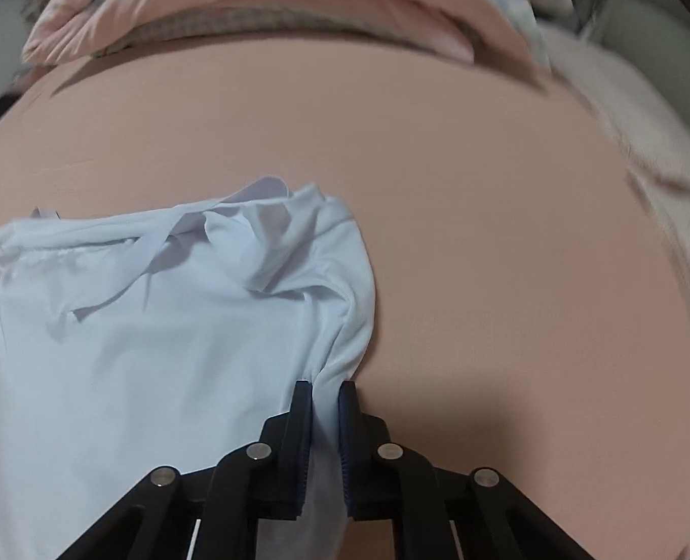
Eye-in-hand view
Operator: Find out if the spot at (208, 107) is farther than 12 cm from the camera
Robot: Yep
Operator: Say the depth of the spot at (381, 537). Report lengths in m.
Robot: Around 0.097 m
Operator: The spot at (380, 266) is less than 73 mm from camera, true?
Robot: Nope
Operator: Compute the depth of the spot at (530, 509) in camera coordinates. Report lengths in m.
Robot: Around 0.049 m
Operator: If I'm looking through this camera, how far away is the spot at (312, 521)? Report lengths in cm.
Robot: Around 9.5 cm
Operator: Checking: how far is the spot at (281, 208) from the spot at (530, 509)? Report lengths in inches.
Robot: Around 6.3 in
